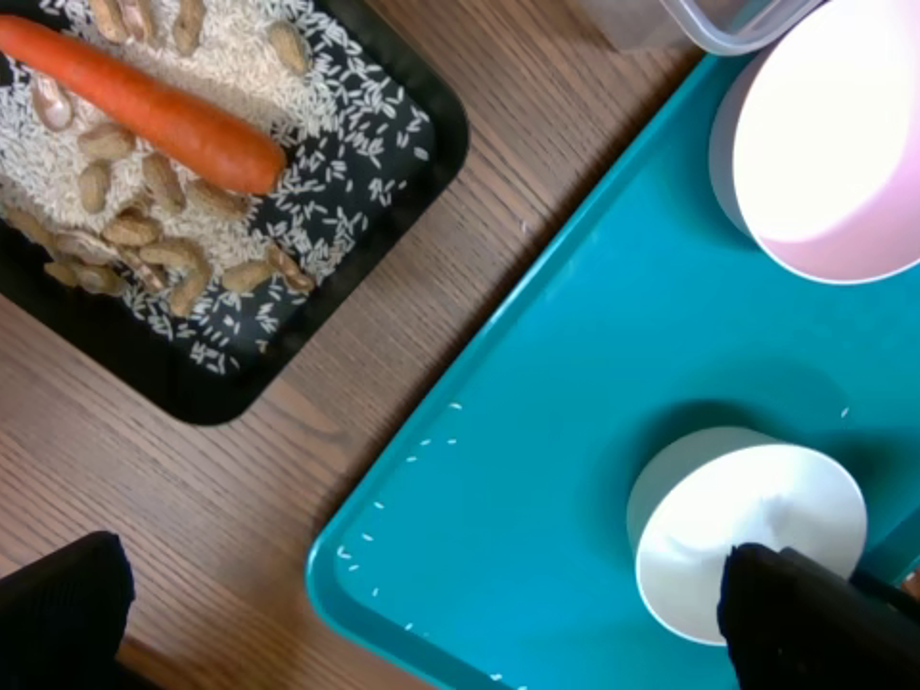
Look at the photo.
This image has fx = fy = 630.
Looking from the gripper camera, is the bowl located at (735, 487) or the carrot the one closer to the fingertips?
the carrot
Which direction, right or left, would a robot push the teal tray located at (658, 338) to get it to the carrot?
left
Would a 4 inches advance along the gripper axis move the fingertips beyond the level of the teal tray located at (658, 338)? Reply YES or NO.
NO
quick one: in the image, would the teal tray located at (658, 338) go down or up to get to the carrot?
up
